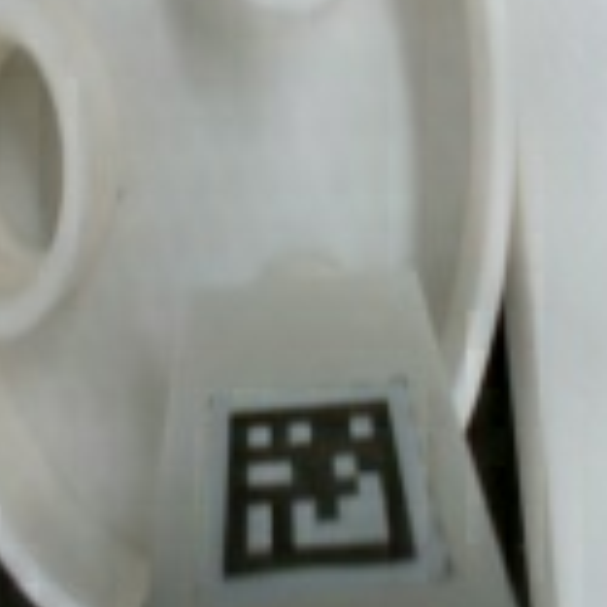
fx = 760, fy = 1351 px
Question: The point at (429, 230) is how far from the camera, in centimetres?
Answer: The depth of the point at (429, 230) is 13.4 centimetres.

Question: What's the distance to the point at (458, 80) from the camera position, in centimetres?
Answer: The point at (458, 80) appears at a camera distance of 12.9 centimetres.

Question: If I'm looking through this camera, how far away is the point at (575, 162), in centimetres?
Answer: Along the camera's viewing axis, the point at (575, 162) is 11.6 centimetres out.

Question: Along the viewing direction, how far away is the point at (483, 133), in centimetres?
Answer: The point at (483, 133) sits 12.1 centimetres from the camera.

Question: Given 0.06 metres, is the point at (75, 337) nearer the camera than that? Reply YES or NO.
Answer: NO

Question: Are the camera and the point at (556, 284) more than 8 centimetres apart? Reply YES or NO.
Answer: YES

